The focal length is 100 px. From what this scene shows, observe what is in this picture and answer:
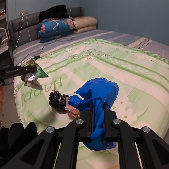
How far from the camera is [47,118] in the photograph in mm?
309

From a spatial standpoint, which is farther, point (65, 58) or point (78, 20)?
point (78, 20)

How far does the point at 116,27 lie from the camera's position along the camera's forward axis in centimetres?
155.3

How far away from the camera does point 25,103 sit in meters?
0.376

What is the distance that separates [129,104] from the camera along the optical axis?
1.003 feet

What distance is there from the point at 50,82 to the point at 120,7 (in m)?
1.775

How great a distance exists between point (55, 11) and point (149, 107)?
1.808 m

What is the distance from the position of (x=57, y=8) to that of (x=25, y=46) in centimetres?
87.5

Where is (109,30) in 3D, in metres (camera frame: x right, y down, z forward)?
(0.490, -1.134, 1.726)

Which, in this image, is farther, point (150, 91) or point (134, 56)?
point (134, 56)

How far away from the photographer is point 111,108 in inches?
12.21

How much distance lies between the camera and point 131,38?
118.6 cm

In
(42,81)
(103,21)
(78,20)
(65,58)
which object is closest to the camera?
(42,81)

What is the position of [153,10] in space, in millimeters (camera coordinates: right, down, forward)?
(1011, -1141, 822)

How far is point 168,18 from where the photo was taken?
702 mm

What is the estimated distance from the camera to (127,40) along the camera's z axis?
111.4cm

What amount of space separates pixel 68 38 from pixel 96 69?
3.638 ft

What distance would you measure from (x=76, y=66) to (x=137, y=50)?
547 mm

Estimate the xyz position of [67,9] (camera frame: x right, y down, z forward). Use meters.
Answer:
(-0.489, -1.768, 1.729)

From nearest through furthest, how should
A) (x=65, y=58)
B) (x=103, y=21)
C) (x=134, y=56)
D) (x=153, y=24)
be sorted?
(x=134, y=56), (x=65, y=58), (x=153, y=24), (x=103, y=21)

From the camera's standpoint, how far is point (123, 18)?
4.338 ft

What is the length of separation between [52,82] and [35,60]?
0.416 metres
